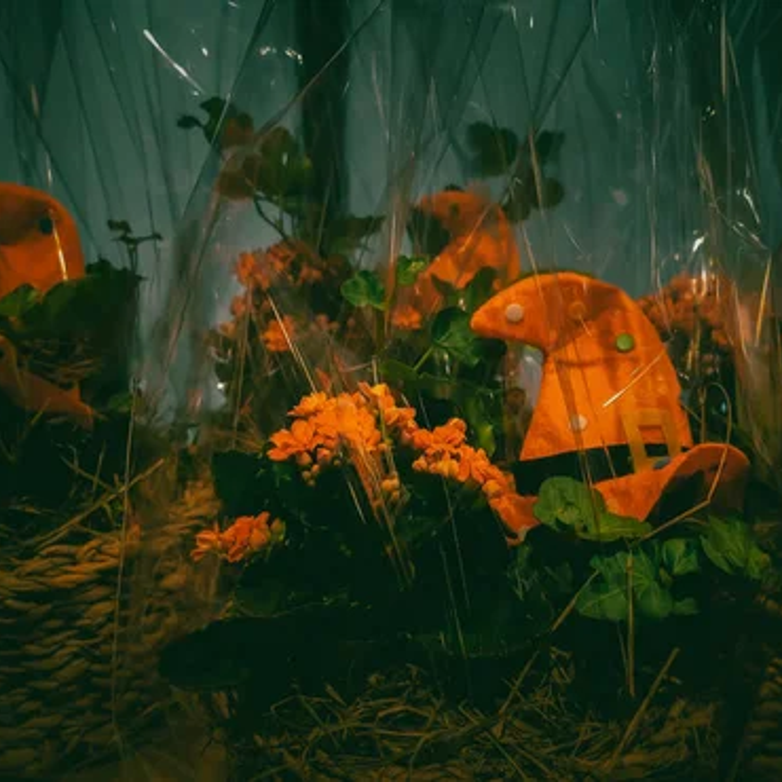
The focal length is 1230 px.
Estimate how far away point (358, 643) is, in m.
0.52
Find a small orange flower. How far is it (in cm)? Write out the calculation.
Position in the image: (235, 540)
Endpoints: (191, 554), (277, 525)
Apparent size = sqrt((277 - 191)^2 + (554 - 525)^2) = 91 px
True size ≈ 3.9 cm
Depth = focal length * true size / apparent size = 1230 * 3.9 / 91 = 52.7 cm
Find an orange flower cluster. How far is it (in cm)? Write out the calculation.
Position in the image: (404, 430)
Endpoints: (292, 413), (531, 499)
Apparent size = sqrt((531 - 292)^2 + (499 - 413)^2) = 254 px
True size ≈ 10.8 cm
Depth = focal length * true size / apparent size = 1230 * 10.8 / 254 = 52.3 cm
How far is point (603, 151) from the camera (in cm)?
66.7
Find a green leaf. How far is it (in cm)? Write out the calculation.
Position in the image: (584, 512)
Endpoints: (537, 493), (643, 535)
Apparent size = sqrt((643 - 537)^2 + (535 - 493)^2) = 114 px
True size ≈ 4.9 cm
Depth = focal length * true size / apparent size = 1230 * 4.9 / 114 = 52.9 cm
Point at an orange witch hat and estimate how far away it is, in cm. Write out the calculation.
Position in the image: (607, 389)
Endpoints: (516, 284), (723, 506)
Apparent size = sqrt((723 - 516)^2 + (506 - 284)^2) = 304 px
True size ≈ 14.0 cm
Depth = focal length * true size / apparent size = 1230 * 14.0 / 304 = 56.6 cm
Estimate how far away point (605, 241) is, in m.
0.67
